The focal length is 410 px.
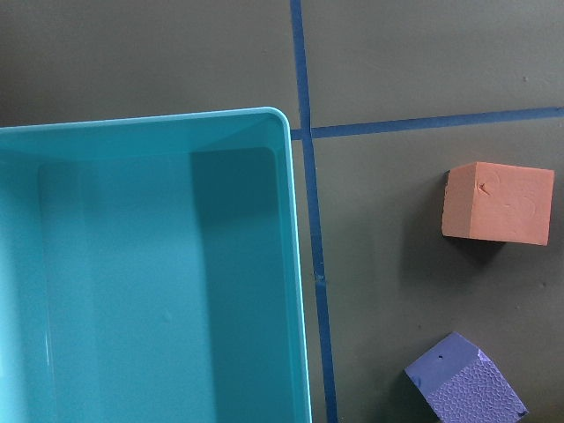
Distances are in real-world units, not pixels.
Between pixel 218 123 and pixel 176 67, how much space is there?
0.123 m

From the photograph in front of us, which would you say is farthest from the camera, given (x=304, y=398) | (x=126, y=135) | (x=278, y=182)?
(x=278, y=182)

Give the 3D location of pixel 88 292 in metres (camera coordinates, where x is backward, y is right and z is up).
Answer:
(-0.376, -0.178, -0.072)

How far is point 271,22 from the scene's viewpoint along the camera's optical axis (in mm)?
377

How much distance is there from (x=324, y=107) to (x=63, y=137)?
0.218m

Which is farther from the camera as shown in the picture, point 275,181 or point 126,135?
point 275,181

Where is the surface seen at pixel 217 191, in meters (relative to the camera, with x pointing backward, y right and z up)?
(-0.377, -0.060, 0.021)

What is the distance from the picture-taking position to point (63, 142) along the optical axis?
0.311 metres

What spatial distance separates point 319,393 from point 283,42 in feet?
1.070

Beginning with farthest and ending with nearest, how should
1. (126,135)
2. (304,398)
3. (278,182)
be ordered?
(278,182), (126,135), (304,398)

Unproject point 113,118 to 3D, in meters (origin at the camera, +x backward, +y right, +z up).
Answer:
(-0.377, -0.155, 0.088)

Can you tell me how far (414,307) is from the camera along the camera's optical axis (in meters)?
0.380

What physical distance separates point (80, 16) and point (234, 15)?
0.466 feet

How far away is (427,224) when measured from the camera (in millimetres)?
380

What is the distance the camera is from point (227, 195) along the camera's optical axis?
0.377 m

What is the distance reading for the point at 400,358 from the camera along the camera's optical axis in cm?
38.0

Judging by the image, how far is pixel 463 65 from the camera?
1.243ft

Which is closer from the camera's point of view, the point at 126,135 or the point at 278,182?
the point at 126,135

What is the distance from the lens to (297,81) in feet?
1.240

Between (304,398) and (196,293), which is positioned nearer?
(304,398)

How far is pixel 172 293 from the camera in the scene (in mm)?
377

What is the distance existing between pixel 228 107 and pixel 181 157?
0.062 m

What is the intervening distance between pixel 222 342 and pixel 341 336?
0.361 feet
